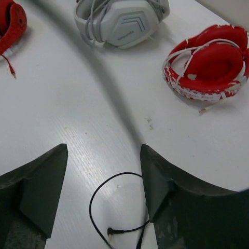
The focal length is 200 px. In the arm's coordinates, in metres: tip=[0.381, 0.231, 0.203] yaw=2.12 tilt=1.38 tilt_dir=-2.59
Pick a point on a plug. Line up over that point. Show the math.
Plug: at (112, 231)
Going straight down, the gripper lands at: (113, 194)
Offset right in the image ≈ -0.001 m
Offset up in the image ≈ -0.050 m
Image right, in the arm's axes = (cos(yaw), sin(yaw)) = (cos(2.12), sin(2.12)) = (-0.522, 0.853)
Image up, in the arm's axes = (-sin(yaw), cos(yaw)) = (-0.853, -0.522)
Move = offset right · image right + offset up · image up = -0.001 · (-0.522, 0.853) + (-0.050) · (-0.853, -0.522) = (0.043, 0.025) m
Target = tip + move = (0.381, 0.231) + (0.043, 0.025) = (0.424, 0.256) m
Length of the move = √(0.043² + 0.025²) = 0.050 m
Lined up to begin with (within 0.02 m)? 0.050 ≥ 0.02, so no
